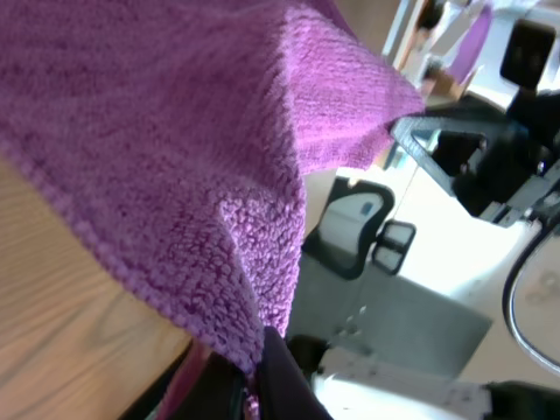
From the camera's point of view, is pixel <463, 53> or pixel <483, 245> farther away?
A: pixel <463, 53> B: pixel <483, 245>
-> B
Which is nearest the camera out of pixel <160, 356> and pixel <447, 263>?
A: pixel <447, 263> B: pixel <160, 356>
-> B
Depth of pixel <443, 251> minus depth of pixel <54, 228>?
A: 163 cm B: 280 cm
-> B
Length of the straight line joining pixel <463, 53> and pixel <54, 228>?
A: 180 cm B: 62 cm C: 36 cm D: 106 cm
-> A
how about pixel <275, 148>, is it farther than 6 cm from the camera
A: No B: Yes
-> B
